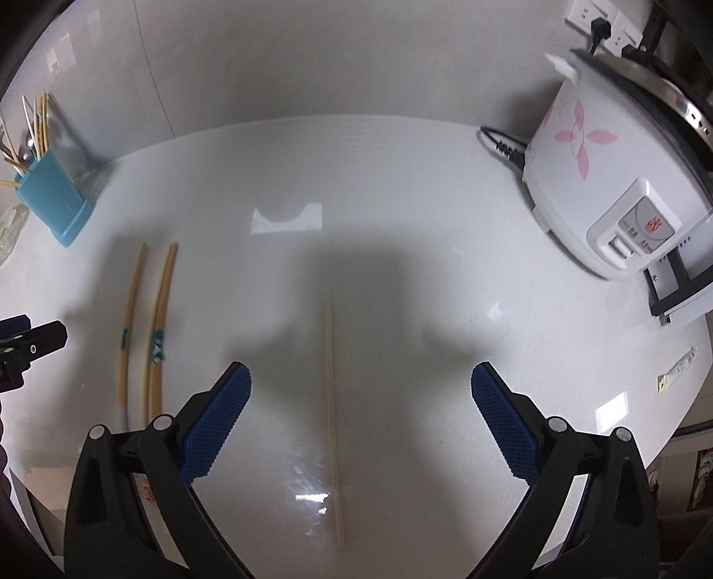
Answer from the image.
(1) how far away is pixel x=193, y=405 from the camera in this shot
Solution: 7.3 cm
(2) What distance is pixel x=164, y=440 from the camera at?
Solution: 5.5 cm
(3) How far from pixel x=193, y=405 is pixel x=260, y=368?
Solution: 11.4 cm
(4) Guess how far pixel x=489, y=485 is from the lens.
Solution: 15.8 cm
